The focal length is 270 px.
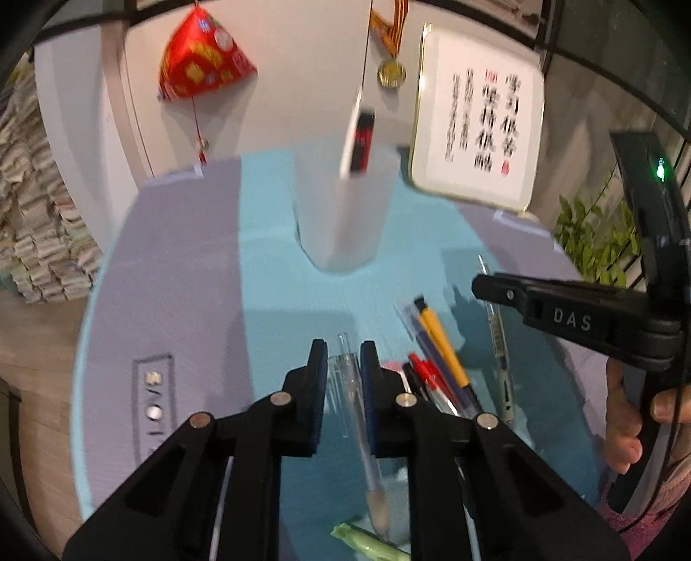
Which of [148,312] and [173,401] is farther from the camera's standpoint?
[148,312]

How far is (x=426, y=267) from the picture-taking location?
241mm

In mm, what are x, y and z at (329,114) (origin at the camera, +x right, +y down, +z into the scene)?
(-39, -377, 512)

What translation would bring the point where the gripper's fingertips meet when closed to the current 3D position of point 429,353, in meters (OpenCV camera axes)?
(0.060, 0.018, 0.053)

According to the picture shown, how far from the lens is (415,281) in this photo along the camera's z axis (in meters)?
0.229

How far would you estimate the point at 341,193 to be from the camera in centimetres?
16.2

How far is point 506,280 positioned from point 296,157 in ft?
0.540

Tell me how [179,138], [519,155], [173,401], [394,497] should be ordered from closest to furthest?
[394,497]
[173,401]
[519,155]
[179,138]

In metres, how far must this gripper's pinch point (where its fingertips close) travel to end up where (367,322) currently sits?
0.071

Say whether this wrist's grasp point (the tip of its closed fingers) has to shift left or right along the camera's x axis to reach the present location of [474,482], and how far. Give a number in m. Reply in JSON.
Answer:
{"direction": "right", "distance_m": 0.034}

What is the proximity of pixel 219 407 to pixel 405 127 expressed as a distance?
2.212ft

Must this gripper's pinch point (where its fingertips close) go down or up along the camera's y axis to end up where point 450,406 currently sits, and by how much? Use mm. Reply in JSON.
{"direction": "down", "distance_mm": 51}

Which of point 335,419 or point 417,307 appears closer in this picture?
point 335,419

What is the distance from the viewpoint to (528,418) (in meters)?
0.151

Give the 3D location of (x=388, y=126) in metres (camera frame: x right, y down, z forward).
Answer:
(0.101, -0.381, 0.564)

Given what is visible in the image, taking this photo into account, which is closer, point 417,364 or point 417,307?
point 417,364

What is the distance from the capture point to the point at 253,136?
20.08 inches

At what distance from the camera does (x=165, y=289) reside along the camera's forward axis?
0.198 m

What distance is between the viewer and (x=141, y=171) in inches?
17.86

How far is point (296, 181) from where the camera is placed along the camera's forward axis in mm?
183

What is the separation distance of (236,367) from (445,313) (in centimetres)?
17.0

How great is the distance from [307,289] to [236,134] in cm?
48.8

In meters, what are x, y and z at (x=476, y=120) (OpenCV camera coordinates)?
(0.166, -0.208, 0.266)

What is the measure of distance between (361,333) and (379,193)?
0.332ft

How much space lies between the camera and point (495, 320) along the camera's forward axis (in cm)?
18.3

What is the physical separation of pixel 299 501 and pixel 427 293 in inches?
7.42

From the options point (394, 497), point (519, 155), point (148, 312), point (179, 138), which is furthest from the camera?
point (179, 138)
